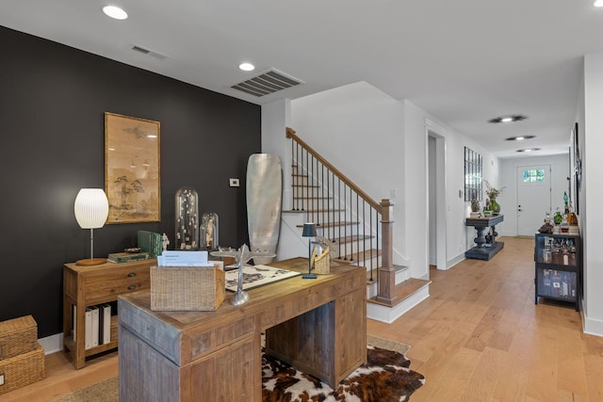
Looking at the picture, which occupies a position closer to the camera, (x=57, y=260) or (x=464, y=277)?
(x=57, y=260)

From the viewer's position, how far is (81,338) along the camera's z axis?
2.49 metres

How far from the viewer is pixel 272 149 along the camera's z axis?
437 cm

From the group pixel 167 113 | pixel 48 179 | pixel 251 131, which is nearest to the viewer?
pixel 48 179

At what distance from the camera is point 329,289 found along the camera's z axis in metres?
2.07

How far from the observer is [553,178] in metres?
9.83

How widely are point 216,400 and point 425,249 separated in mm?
4008

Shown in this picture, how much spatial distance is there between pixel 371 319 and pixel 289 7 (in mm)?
2981

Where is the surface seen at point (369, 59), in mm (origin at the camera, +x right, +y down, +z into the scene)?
(646, -1337, 3111)

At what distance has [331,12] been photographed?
2.30 metres

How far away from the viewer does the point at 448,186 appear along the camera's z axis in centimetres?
595

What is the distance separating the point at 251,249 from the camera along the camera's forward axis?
4223 mm

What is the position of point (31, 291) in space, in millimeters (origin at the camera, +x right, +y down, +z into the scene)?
(-2157, 723, 2629)

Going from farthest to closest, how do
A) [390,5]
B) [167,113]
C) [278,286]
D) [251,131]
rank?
[251,131]
[167,113]
[390,5]
[278,286]

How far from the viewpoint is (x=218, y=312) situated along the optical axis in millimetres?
1474

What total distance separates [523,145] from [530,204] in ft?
9.90

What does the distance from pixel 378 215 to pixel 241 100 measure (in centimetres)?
234

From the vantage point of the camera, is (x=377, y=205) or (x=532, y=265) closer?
(x=377, y=205)

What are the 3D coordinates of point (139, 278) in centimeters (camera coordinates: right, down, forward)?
(-136, 65, 276)

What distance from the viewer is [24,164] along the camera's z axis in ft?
8.47

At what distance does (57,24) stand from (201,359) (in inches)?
105

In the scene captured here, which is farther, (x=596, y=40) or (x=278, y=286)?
(x=596, y=40)

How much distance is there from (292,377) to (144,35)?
9.26 ft
